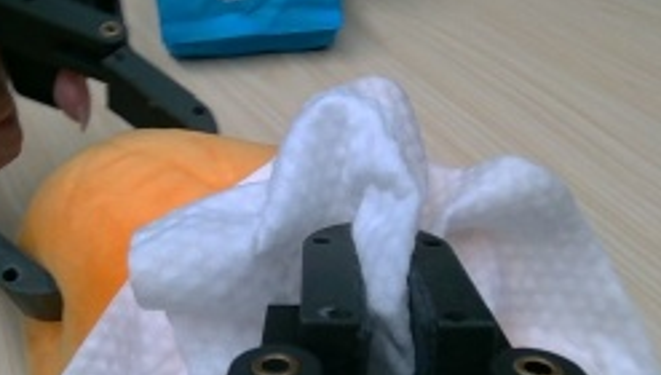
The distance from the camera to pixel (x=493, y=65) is 37 cm.
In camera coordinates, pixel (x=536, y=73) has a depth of 37 cm.
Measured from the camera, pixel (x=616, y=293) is 10 cm away.
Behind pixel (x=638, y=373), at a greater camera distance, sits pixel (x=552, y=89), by 26 cm.
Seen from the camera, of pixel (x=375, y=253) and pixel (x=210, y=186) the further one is pixel (x=210, y=186).
